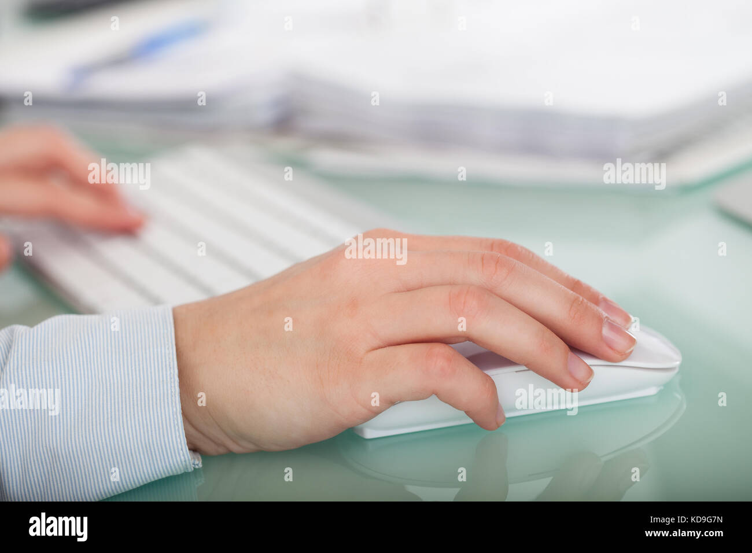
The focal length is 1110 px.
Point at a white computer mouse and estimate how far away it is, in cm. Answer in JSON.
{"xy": [538, 390], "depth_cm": 36.9}
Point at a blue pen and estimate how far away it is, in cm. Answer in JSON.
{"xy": [142, 50], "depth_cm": 69.3}
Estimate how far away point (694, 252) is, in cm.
45.8
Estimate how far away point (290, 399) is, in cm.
36.5
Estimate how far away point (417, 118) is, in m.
0.575
